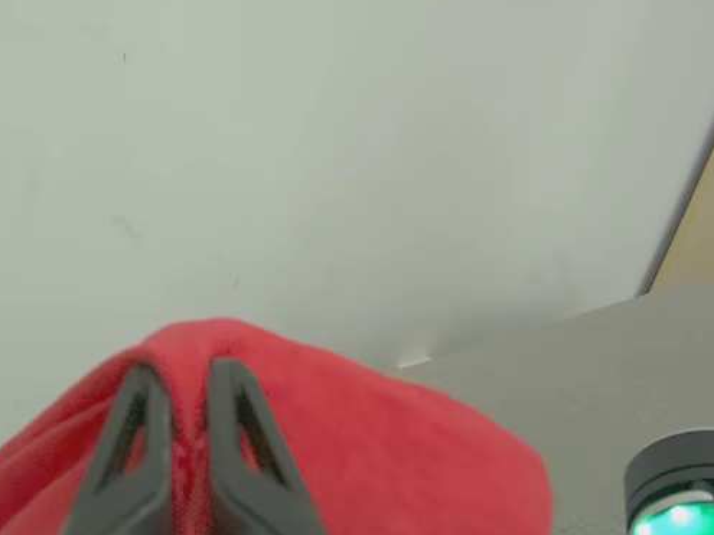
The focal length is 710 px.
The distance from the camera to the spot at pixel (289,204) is 85.6 centimetres.
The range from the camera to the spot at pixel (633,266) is 177.2 centimetres.
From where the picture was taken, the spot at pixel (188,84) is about 68.7 centimetres away.
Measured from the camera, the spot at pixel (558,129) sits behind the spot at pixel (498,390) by 53.5 centimetres.
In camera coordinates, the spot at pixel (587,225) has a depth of 148.5 centimetres.
